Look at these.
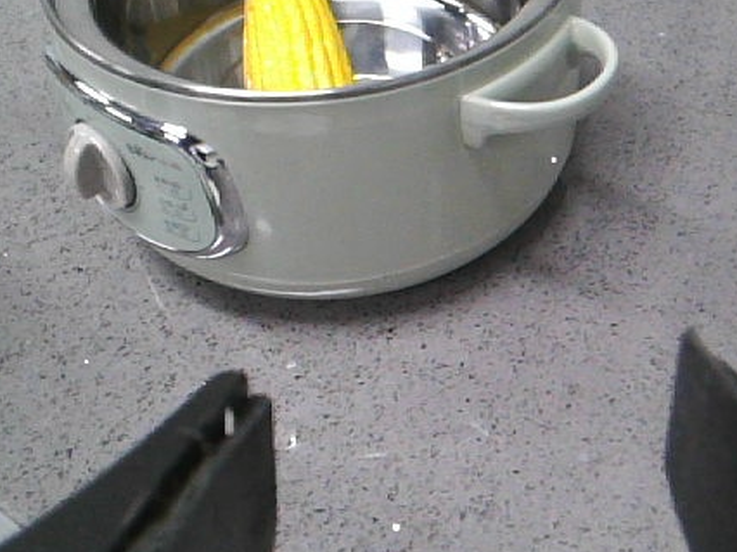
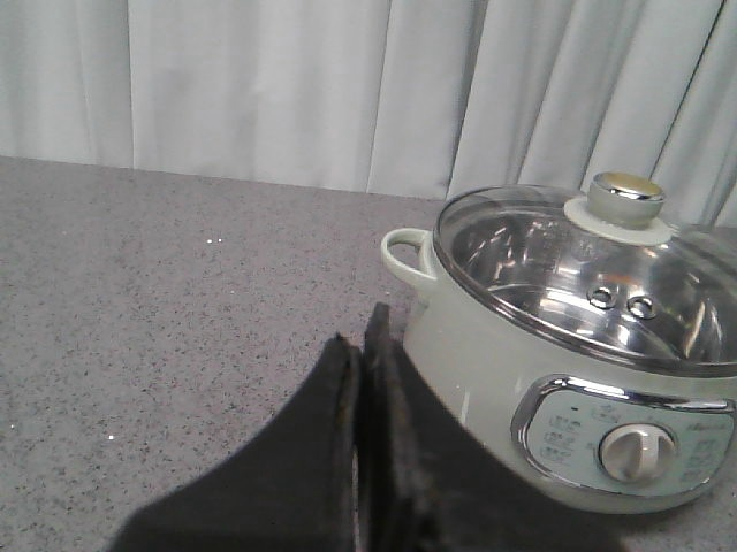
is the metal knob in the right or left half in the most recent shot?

right

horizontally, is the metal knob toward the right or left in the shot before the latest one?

left

